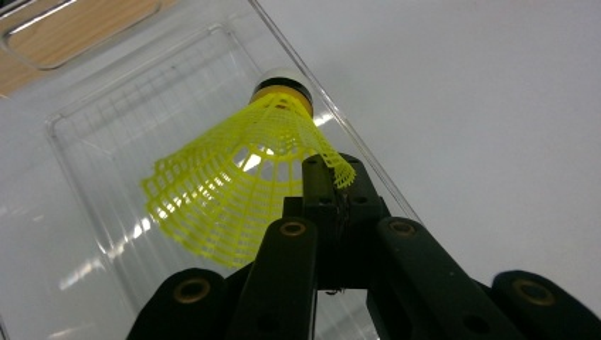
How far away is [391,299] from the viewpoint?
6.7cm

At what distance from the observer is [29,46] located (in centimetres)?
23.5

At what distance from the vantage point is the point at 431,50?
0.716ft

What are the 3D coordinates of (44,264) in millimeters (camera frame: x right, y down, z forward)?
(-164, 61, 196)

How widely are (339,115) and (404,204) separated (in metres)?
0.073

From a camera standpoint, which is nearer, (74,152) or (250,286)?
(250,286)

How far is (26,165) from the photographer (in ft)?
0.697

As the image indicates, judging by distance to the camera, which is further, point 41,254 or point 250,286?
point 41,254

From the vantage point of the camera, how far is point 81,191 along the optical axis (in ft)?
0.675

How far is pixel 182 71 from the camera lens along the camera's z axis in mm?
223

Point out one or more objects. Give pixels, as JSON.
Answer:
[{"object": "clear plastic box", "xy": [107, 142]}, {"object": "yellow mesh shuttlecock", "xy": [234, 190]}]

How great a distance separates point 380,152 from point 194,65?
0.481 ft

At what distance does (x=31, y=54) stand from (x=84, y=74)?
0.157ft

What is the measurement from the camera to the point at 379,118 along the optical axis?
0.208 metres

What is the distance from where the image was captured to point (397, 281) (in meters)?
0.062

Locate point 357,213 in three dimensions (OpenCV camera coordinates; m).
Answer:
(0.015, 0.011, 0.080)

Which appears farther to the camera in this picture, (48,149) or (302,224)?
(48,149)
